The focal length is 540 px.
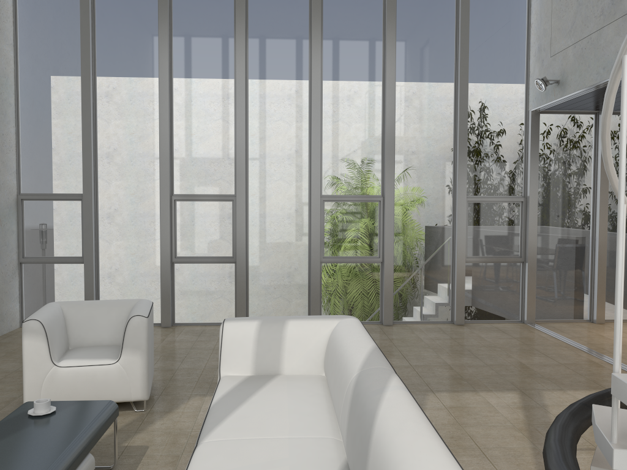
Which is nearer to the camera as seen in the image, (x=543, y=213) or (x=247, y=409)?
(x=247, y=409)

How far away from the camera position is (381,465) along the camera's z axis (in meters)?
1.70

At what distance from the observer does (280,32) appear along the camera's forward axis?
21.8 ft

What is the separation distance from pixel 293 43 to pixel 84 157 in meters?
2.88

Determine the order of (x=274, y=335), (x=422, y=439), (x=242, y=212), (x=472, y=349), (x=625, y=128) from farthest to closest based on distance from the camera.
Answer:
(x=242, y=212), (x=472, y=349), (x=274, y=335), (x=422, y=439), (x=625, y=128)

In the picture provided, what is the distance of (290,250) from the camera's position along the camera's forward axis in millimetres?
6792

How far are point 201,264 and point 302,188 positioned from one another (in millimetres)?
1569

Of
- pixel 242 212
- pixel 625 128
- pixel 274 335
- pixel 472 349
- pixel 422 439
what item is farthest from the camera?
pixel 242 212

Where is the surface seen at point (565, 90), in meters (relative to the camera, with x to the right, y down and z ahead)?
(2.76, -1.59, 5.94)

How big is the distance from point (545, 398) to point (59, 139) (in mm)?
5938

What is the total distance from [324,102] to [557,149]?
3.04 m

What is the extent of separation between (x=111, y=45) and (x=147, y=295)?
3070 millimetres

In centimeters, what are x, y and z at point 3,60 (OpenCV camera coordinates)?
(-355, -200, 622)

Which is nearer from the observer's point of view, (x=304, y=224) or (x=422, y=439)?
(x=422, y=439)

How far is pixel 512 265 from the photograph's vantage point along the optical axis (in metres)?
6.96

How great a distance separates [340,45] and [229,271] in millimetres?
3112

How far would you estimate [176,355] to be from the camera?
5.37m

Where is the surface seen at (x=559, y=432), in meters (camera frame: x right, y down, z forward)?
(0.83, 0.66, 1.83)

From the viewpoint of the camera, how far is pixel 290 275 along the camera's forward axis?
6.81 metres

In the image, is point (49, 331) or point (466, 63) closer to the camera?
point (49, 331)

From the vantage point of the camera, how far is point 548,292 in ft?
23.0

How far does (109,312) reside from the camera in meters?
4.27

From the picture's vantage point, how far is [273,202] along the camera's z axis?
6750 mm
